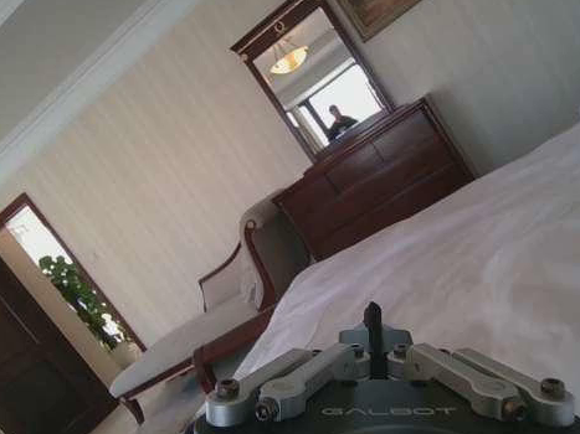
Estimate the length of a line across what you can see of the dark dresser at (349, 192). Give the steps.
Real size ≈ 112.0 cm
Edge pixels: (295, 223), (448, 136)
Apparent size = √((448 − 295)² + (223 − 136)²) = 176 px
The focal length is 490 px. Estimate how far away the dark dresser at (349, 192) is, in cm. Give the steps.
Depth = focal length × real size ÷ apparent size = 490 × 112.0 ÷ 176 = 311.8 cm
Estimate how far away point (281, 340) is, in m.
1.111
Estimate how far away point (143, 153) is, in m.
3.842
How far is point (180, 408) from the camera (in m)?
3.458
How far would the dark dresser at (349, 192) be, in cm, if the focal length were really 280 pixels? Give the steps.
Depth = focal length × real size ÷ apparent size = 280 × 112.0 ÷ 176 = 178.2 cm
